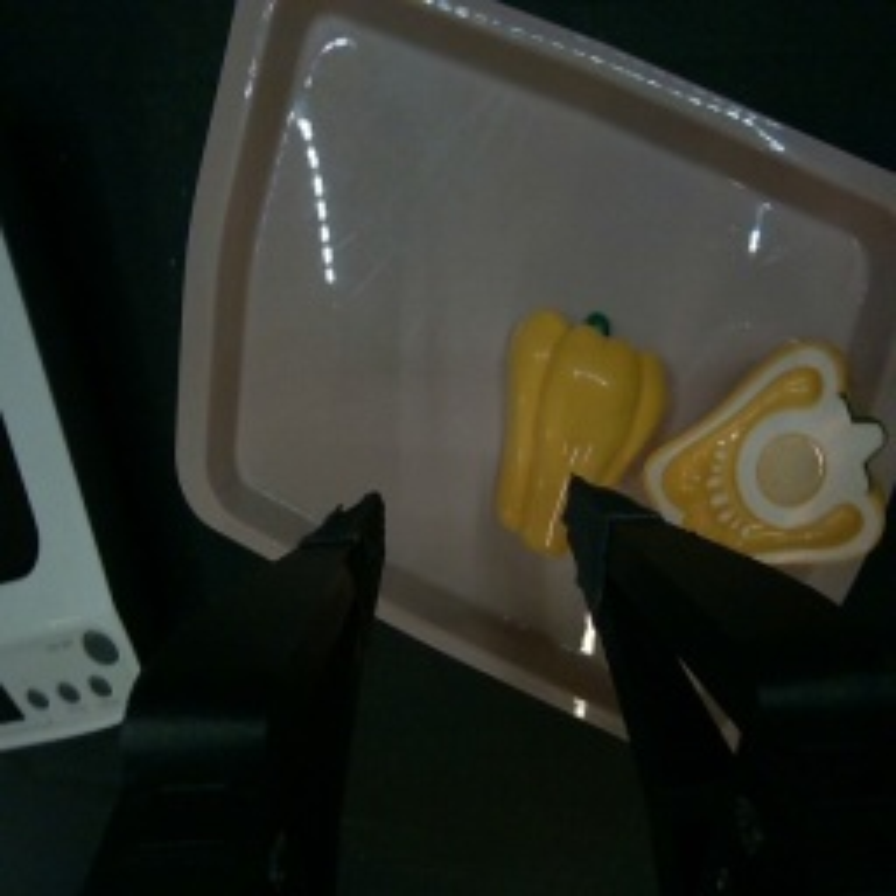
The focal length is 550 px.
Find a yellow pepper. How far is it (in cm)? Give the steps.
Pixel: (582, 404)
Endpoints: (506, 429), (645, 441)
Size in the image = √((645 − 506)² + (441 − 429)²) = 140 px
Actual size ≈ 4.6 cm
Distance from the camera = focal length × actual size / size in the image = 550 × 4.6 / 140 = 18.1 cm
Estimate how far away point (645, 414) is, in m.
0.177
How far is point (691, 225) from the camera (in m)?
0.175
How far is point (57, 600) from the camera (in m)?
0.200
